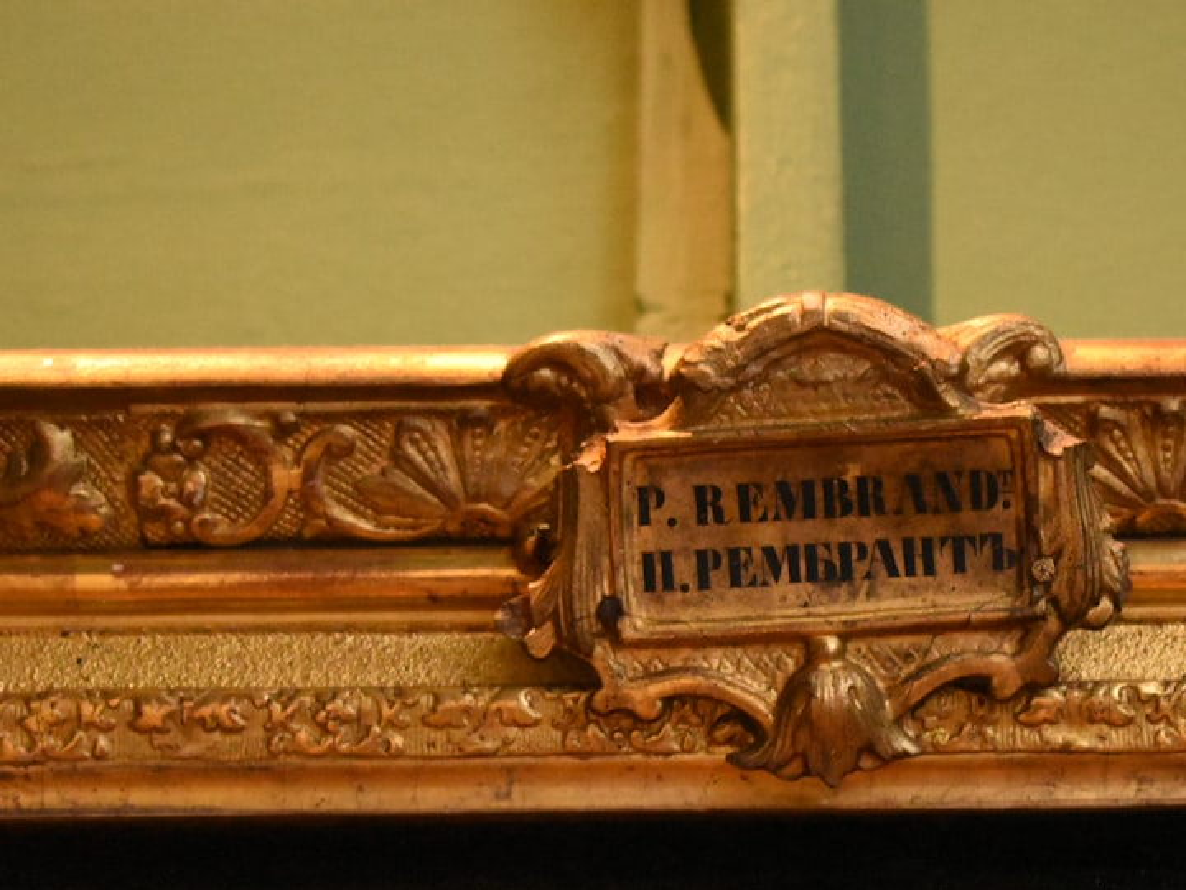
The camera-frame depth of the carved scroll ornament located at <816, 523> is 57.1 cm.
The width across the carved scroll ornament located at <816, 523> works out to 13.0 cm.
